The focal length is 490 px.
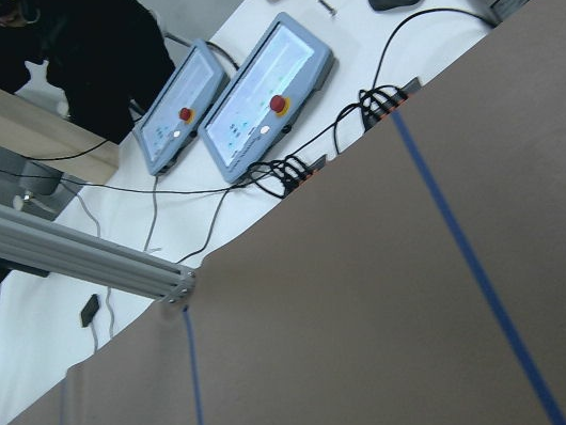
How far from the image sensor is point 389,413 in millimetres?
438

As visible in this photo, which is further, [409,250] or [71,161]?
[71,161]

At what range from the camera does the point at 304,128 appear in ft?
2.75

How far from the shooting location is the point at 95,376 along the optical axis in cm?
81.6

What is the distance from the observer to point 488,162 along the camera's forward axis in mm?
459

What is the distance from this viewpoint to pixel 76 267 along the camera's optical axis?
0.63 m

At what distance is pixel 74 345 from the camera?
1157 mm

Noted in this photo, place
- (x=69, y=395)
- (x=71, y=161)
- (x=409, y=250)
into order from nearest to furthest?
(x=409, y=250) < (x=69, y=395) < (x=71, y=161)

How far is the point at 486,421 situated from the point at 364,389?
0.12 m

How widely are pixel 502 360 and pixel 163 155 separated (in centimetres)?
87.9

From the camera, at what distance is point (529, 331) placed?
1.262ft

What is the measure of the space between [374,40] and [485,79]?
341mm

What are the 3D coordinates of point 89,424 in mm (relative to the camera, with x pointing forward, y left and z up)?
(779, 312, -342)

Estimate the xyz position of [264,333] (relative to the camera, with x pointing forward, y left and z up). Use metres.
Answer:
(0.578, 0.022, -0.143)

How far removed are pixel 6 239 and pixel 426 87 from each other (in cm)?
51.1

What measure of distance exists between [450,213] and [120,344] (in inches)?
22.76

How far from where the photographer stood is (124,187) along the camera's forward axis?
1.26 meters

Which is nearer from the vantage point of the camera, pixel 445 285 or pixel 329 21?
pixel 445 285

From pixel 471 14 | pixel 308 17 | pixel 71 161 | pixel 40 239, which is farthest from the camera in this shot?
pixel 71 161

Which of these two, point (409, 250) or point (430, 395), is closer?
point (430, 395)

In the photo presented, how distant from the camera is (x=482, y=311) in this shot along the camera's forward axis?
0.41m

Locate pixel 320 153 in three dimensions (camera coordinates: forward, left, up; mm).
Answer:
(785, -60, 94)

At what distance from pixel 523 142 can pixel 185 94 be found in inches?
33.15
